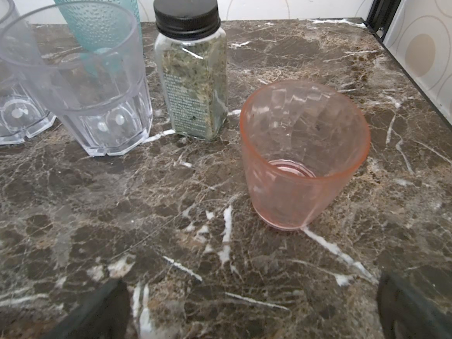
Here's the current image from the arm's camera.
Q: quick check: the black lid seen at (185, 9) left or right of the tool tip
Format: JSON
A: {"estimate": "left"}
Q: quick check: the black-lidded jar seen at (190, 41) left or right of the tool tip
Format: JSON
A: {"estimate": "left"}
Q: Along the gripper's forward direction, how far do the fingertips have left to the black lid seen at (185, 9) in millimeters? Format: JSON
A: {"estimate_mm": 123}
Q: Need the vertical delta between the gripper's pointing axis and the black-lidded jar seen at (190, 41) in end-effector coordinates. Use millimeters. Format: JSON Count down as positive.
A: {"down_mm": -65}
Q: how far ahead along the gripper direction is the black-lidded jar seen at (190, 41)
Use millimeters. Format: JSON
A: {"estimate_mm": 118}
